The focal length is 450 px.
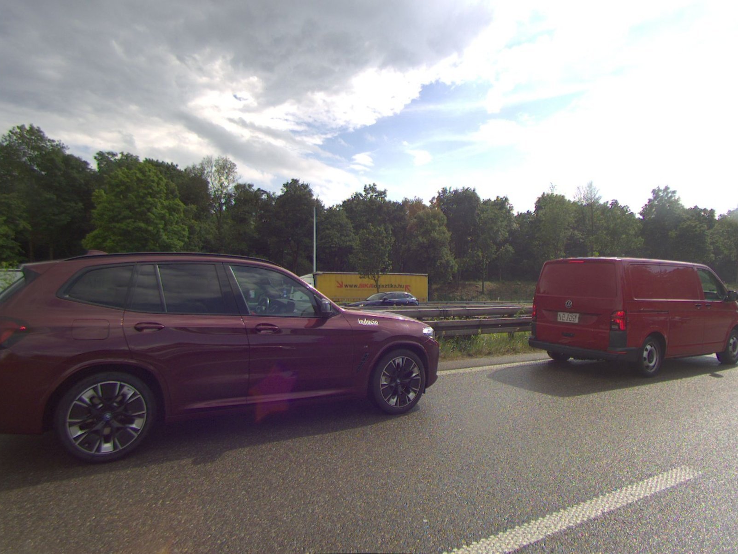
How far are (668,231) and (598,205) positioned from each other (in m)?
16.1

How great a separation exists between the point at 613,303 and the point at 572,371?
49.0 inches

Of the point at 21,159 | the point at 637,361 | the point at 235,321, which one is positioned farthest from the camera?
the point at 21,159

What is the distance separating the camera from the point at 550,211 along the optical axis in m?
72.5

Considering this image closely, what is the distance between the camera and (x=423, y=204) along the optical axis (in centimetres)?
7251

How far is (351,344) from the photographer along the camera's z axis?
4767 millimetres

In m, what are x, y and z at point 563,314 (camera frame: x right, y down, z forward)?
(3.40, 0.63, 7.96)

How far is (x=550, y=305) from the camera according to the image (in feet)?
26.3

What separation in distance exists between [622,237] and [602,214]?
4.63 m

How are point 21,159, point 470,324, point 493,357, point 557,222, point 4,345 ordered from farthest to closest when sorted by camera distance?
point 557,222
point 21,159
point 470,324
point 493,357
point 4,345

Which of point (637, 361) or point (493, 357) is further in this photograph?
point (493, 357)

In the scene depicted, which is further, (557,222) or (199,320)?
(557,222)

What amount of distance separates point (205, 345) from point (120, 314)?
710 millimetres

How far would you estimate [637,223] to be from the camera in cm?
7377

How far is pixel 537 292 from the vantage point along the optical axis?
27.4 ft

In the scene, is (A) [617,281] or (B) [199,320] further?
(A) [617,281]

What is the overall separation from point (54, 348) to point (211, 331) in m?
1.15

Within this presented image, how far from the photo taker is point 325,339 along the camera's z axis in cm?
460

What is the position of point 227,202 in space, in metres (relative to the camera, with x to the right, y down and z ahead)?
(-19.23, -9.69, 61.80)

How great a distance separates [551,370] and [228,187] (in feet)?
188

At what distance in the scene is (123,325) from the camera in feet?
12.0

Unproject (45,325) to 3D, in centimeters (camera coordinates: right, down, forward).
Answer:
(-245, 35, 343)

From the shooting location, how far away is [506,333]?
10113 millimetres
